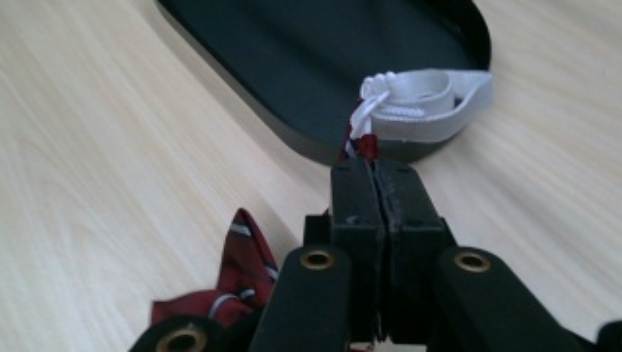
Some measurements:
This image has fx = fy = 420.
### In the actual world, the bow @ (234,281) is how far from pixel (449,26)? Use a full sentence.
The real-world distance between the bow @ (234,281) and pixel (449,26) is approximately 22.5 centimeters.

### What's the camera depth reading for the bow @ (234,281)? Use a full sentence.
The camera sees the bow @ (234,281) at a depth of 22.9 centimeters.

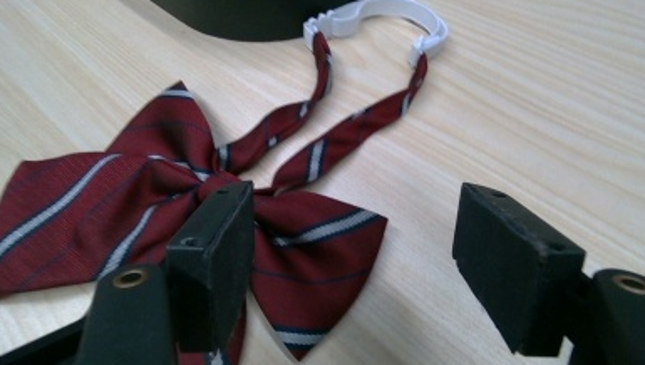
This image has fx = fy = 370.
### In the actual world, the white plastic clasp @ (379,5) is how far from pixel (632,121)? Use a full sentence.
The real-world distance between the white plastic clasp @ (379,5) and pixel (632,121) is approximately 14.4 centimeters.

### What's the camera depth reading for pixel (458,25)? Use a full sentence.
The camera sees pixel (458,25) at a depth of 21.2 centimeters.

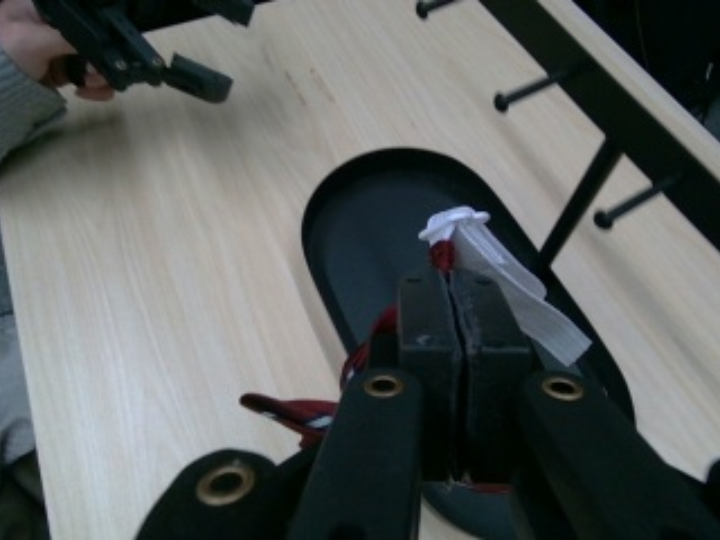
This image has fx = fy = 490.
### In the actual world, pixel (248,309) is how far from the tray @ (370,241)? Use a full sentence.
The real-world distance between pixel (248,309) and the tray @ (370,241) is approximately 10.5 centimeters.

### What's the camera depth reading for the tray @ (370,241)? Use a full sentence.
The camera sees the tray @ (370,241) at a depth of 38.8 centimeters.

